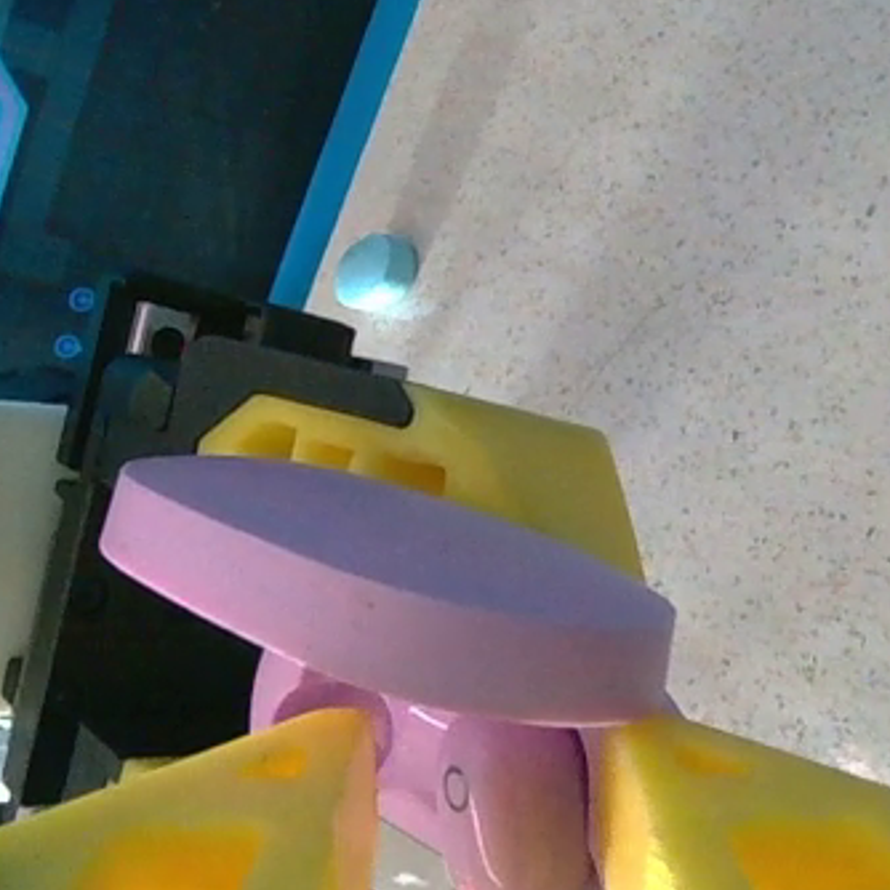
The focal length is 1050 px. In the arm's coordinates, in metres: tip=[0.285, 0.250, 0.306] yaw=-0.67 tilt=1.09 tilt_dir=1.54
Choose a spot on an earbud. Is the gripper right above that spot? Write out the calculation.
Earbud: pixel (510, 782)
Spot straight below the gripper: (530, 759)
Offset right in the image ~ -0.004 m
Offset up in the image ~ -0.002 m
Image right, in the arm's axes = (cos(yaw), sin(yaw)) = (cos(-0.67), sin(-0.67)) = (0.784, -0.621)
Image up, in the arm's axes = (-sin(yaw), cos(yaw)) = (0.621, 0.784)
Move = offset right * image right + offset up * image up = -0.004 * (0.784, -0.621) + (-0.002) * (0.621, 0.784) = (-0.004, 0.001) m
Goal = tip + move = (0.285, 0.250) + (-0.004, 0.001) = (0.281, 0.251) m
Distance to move = sqrt((-0.004)**2 + 0.001**2) = 0.004 m
Lined up (within 0.02 m)? 0.004 < 0.02, so yes
